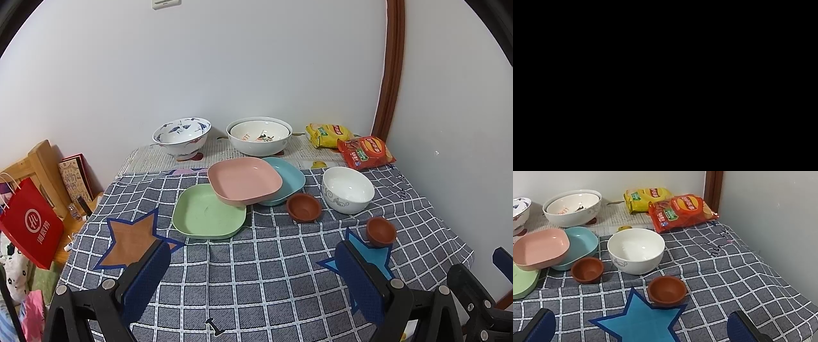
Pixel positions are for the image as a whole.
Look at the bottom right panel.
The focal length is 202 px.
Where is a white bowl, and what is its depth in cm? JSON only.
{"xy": [636, 251], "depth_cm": 47.1}
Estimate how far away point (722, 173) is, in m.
0.713
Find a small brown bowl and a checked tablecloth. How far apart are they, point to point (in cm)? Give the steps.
Small brown bowl: pixel (666, 290), depth ≈ 38.3 cm
Checked tablecloth: pixel (735, 279), depth ≈ 41.2 cm
Difference in the image plane ≈ 16.2 cm
Depth difference = 41.2 − 38.3 = 2.9 cm
Distance = √(difference in the image plane² + depth difference²) = √(16.2² + 2.9²) = 16.5 cm
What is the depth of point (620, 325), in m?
0.335
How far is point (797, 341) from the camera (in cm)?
26.7
